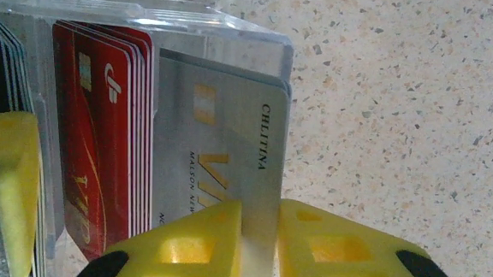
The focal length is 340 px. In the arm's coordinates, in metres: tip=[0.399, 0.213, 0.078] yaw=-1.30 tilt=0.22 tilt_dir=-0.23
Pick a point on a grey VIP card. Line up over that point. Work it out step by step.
Grey VIP card: at (228, 131)
Going straight down, the gripper lands at: (259, 215)
Offset right in the picture ≈ -0.007 m
Offset up in the picture ≈ 0.024 m
Picture right, in the arm's axes = (cos(yaw), sin(yaw)) = (cos(-1.30), sin(-1.30)) = (0.267, -0.964)
Picture up, in the arm's axes = (-sin(yaw), cos(yaw)) = (0.964, 0.267)
Move = offset right × picture right + offset up × picture up = -0.007 × (0.267, -0.964) + 0.024 × (0.964, 0.267) = (0.021, 0.013) m
Goal = tip + move = (0.399, 0.213) + (0.021, 0.013) = (0.420, 0.226) m
Length of the move = √(0.021² + 0.013²) = 0.025 m
Lined up before the move (within 0.02 m)? 0.025 ≥ 0.02, so no
